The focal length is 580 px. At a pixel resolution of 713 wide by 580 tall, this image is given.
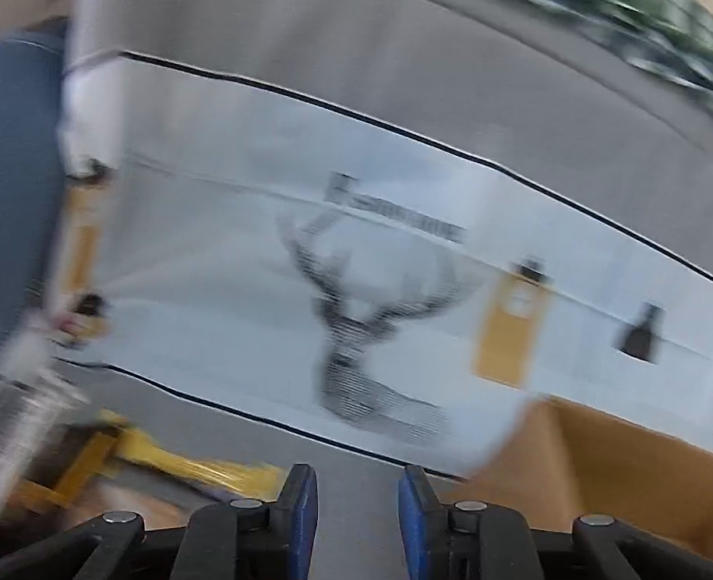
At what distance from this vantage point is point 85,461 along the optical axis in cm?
30.4

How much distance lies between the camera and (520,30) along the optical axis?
1.626 feet

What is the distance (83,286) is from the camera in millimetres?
450

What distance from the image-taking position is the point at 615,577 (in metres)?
0.072

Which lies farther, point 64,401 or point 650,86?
point 650,86

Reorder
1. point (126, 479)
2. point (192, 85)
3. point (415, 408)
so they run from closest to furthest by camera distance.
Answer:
point (126, 479) < point (192, 85) < point (415, 408)

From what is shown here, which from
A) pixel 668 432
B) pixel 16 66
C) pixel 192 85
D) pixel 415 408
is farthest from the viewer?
pixel 668 432

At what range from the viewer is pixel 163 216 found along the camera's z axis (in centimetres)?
48.7

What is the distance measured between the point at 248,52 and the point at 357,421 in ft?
1.068

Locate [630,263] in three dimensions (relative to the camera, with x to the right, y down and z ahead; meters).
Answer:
(0.298, -0.034, 0.583)

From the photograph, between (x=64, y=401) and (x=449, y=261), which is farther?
(x=449, y=261)

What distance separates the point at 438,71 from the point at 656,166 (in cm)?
26.2

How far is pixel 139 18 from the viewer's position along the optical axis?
427 millimetres

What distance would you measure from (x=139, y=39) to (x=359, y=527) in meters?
0.428

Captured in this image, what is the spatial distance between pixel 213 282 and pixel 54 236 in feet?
0.497

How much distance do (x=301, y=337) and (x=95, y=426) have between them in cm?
22.2

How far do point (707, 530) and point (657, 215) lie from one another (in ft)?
1.101

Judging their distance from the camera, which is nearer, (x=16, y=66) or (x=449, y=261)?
(x=16, y=66)

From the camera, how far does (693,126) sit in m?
0.550

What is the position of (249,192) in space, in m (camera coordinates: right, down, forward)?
(-0.094, -0.087, 0.501)

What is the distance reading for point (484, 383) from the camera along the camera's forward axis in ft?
1.820

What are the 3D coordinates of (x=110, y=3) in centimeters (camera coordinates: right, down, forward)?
(-19.0, -22.7, 38.3)

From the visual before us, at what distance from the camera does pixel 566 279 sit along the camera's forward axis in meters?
0.577
